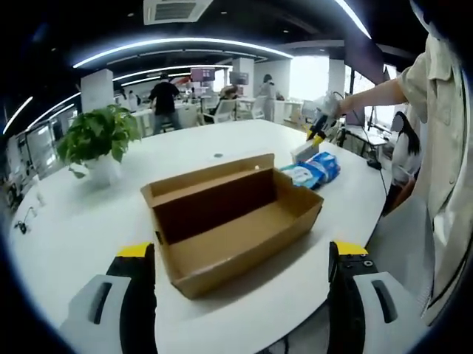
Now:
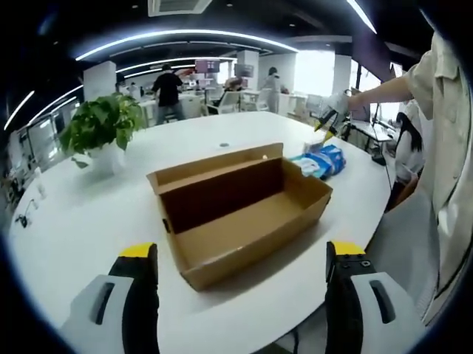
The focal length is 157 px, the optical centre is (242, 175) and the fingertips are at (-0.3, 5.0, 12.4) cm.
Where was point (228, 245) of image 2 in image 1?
[221, 254]
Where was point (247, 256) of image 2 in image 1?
[238, 266]
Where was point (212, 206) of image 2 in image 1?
[204, 217]
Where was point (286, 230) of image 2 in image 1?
[278, 239]
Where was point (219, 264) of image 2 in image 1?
[211, 273]
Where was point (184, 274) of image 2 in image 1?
[176, 284]
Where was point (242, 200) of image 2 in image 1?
[236, 211]
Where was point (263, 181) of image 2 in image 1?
[255, 192]
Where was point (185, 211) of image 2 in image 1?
[179, 222]
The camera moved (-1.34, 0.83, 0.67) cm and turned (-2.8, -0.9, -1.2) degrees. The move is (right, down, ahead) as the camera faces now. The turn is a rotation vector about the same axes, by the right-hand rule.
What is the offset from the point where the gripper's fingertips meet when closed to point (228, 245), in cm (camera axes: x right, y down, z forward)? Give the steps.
In image 1: (221, 254)
Lens distortion: small
Without the rotation = (221, 254) rotated by (2.8, 0.9, 1.2) degrees = (222, 244)
Disparity in x = 222 - 228 = -6 px, too small to triangulate
Estimated depth ~ 26.3 cm
Right of the camera ~ -2.4 cm
Down from the camera ~ 12.6 cm
Offset = (right, down, depth) - fingertips = (-2.4, 12.6, 26.3) - (-0.3, 5.0, 12.4) = (-2.1, 7.6, 13.9) cm
Between the fingers? no
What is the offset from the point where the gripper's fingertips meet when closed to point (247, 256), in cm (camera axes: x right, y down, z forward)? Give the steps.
In image 1: (238, 266)
Lens distortion: too large to triangulate
Estimated depth ~ 19.6 cm
Right of the camera ~ 0.8 cm
Down from the camera ~ 11.1 cm
Offset = (right, down, depth) - fingertips = (0.8, 11.1, 19.6) - (-0.3, 5.0, 12.4) = (1.1, 6.1, 7.2) cm
Between the fingers? no
